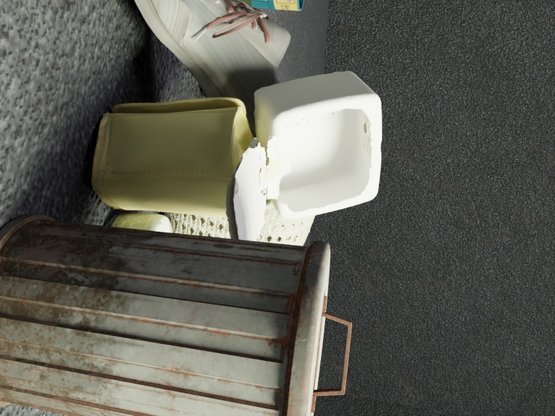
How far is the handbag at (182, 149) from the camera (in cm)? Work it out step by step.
Endpoints: (95, 145), (249, 145)
Actual span ≈ 12.9 cm
Span in pixels = 249 − 95 = 154 px
Focal length ≈ 590 px
Distance = focal length × actual span / span in pixels = 590 × 12.9 / 154 = 49.4 cm
